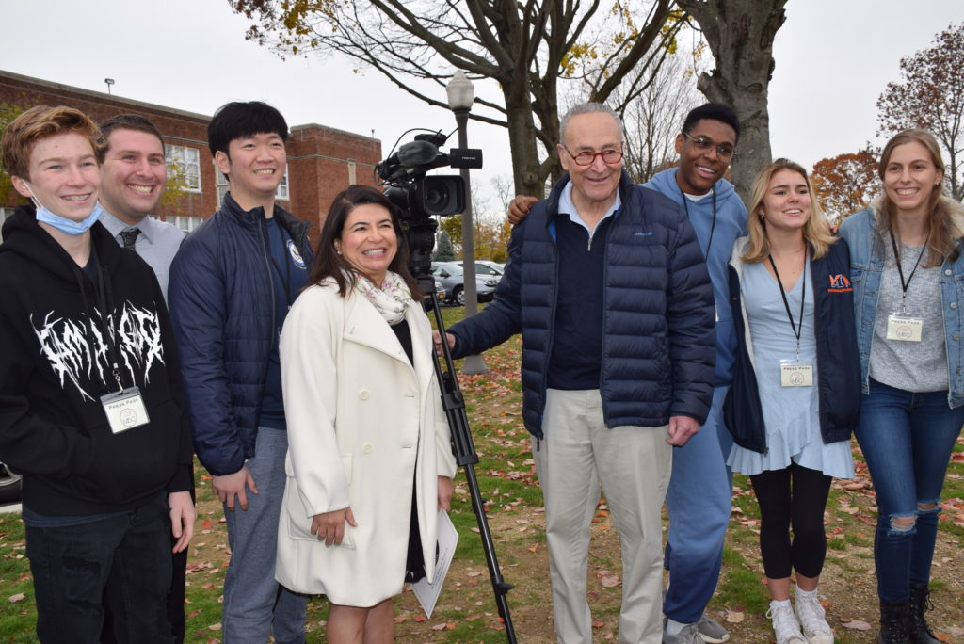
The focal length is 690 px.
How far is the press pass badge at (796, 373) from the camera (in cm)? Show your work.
Edges: (780, 373), (813, 373)
True size ≈ 14.5 cm
Apparent size = 813 - 780 = 33 px
Depth = focal length * true size / apparent size = 690 * 14.5 / 33 = 303.2 cm
